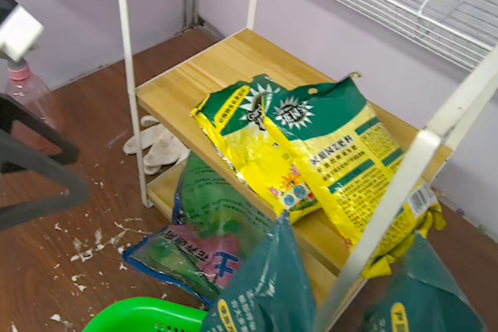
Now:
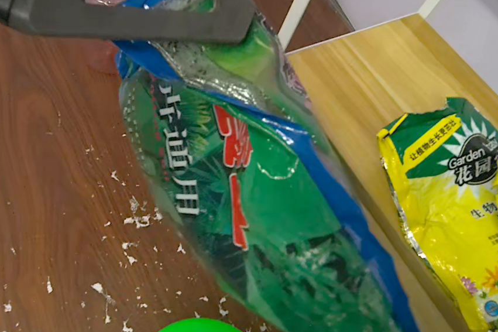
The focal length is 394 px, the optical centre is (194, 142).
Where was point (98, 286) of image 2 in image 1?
[56, 316]
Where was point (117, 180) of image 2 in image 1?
[60, 229]
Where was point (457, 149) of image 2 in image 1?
[250, 106]
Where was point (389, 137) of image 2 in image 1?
[200, 112]
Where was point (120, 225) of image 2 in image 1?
[68, 263]
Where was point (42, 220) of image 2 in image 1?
[1, 279]
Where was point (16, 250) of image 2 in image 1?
out of view
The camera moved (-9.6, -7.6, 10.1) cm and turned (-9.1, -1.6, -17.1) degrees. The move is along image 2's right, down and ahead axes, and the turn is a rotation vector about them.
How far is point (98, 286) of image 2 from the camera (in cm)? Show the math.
Same point in image 1: (56, 316)
Lens distortion: small, but non-square pixels can throw off triangulation
Depth ~ 41.3 cm
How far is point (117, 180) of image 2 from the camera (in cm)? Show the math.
Same point in image 1: (60, 229)
Lens distortion: small, but non-square pixels can throw off triangulation
Depth ~ 47.9 cm
